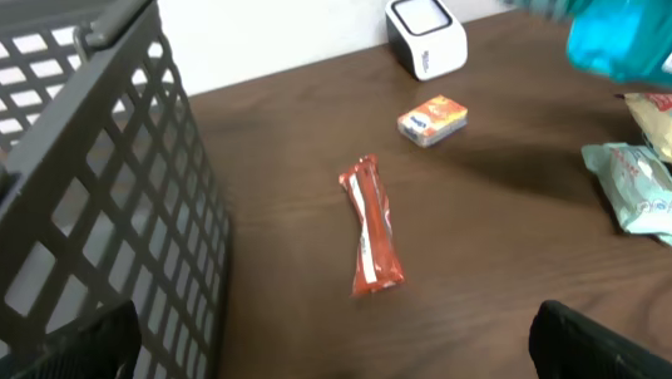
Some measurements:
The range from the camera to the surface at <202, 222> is 33.0 centimeters.
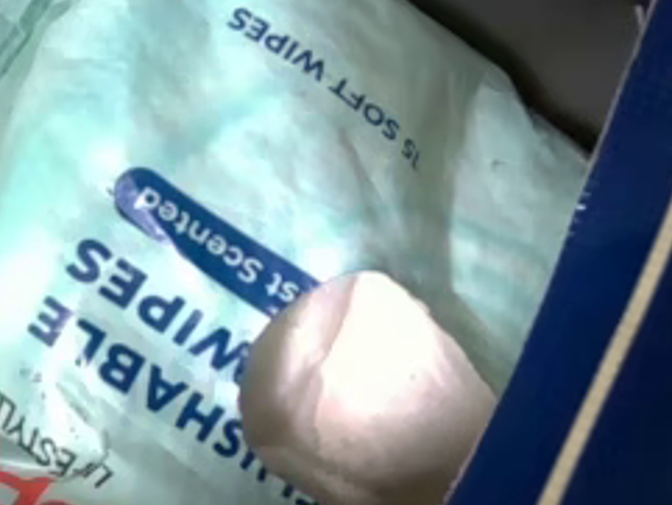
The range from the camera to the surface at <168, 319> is 7.9 centimeters.
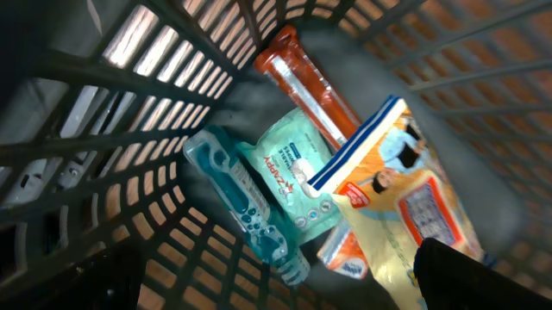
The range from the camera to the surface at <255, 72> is 28.5 centimeters.
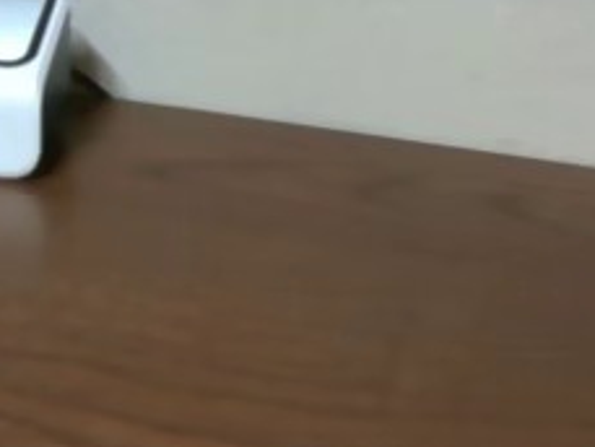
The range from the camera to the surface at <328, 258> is 44.1 centimeters.
